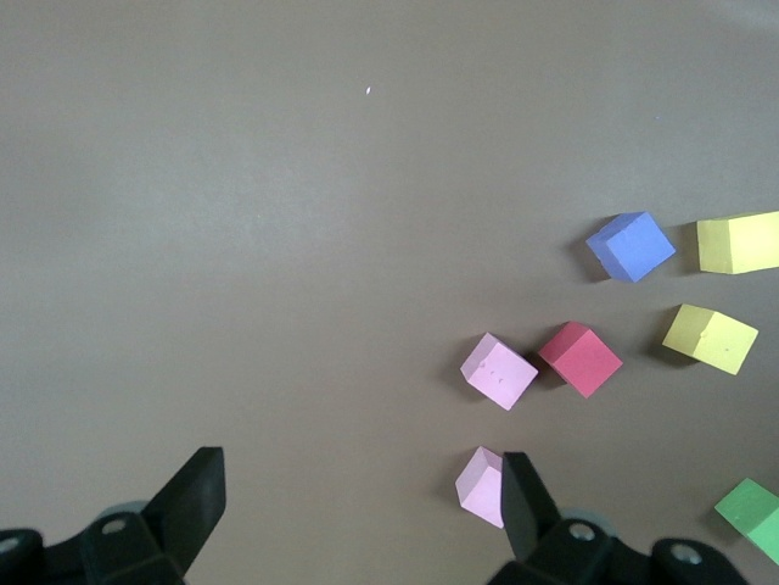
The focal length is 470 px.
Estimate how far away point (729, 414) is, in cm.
62.3
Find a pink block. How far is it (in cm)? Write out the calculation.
Pixel: (482, 486)
Edge pixels: (478, 447), (479, 517)
Apparent size = √((479 − 478)² + (517 − 447)²) = 70 px
Physical size ≈ 8.5 cm
Distance = focal length × physical size / apparent size = 470 × 8.5 / 70 = 57.1 cm
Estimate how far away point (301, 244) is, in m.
0.60
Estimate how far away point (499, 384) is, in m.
0.56
